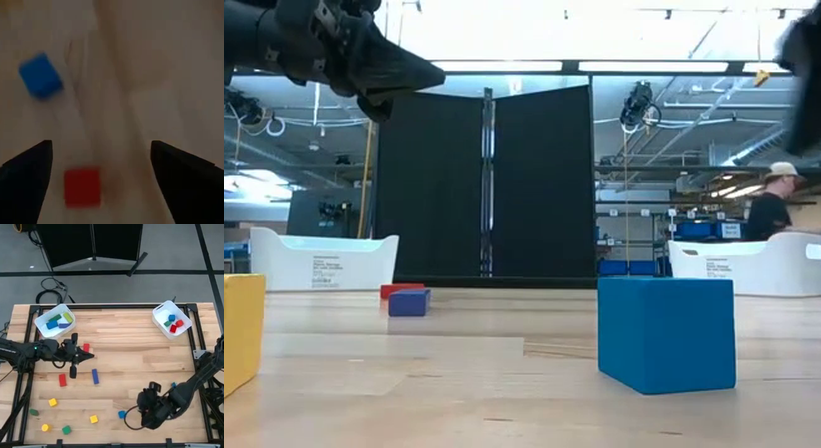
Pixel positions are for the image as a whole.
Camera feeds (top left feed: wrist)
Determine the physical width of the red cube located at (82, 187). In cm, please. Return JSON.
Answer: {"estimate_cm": 3.1}
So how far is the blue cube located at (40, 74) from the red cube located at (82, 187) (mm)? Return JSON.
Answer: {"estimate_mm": 105}
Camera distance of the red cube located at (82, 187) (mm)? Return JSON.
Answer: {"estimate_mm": 167}
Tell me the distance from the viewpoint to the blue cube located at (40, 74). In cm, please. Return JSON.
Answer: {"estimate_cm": 18.3}
